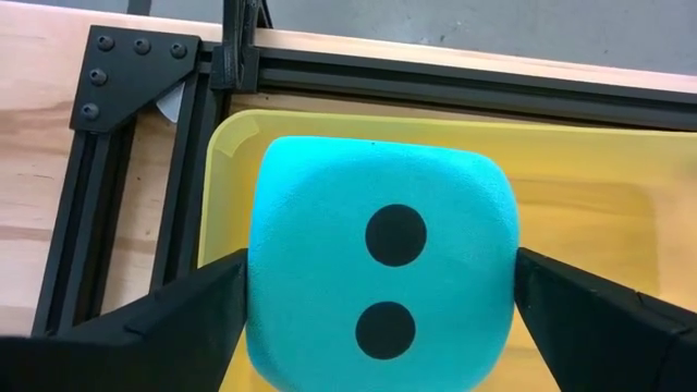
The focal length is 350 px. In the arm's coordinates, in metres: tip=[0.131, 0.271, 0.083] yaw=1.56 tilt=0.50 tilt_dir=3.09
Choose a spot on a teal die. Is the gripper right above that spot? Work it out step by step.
Teal die: pixel (381, 273)
Where the gripper would land: (384, 260)
Offset right in the image ≈ -0.002 m
Offset up in the image ≈ -0.003 m
Image right, in the arm's axes = (cos(yaw), sin(yaw)) = (cos(1.56), sin(1.56)) = (0.011, 1.000)
Image up, in the arm's axes = (-sin(yaw), cos(yaw)) = (-1.000, 0.011)
Move = offset right × image right + offset up × image up = -0.002 × (0.011, 1.000) + (-0.003) × (-1.000, 0.011) = (0.003, -0.002) m
New position = tip + move = (0.131, 0.271) + (0.003, -0.002) = (0.134, 0.269) m
Distance to move = √(0.003² + (-0.002)²) = 0.004 m
Lined up (within 0.02 m)? 0.004 < 0.02, so yes
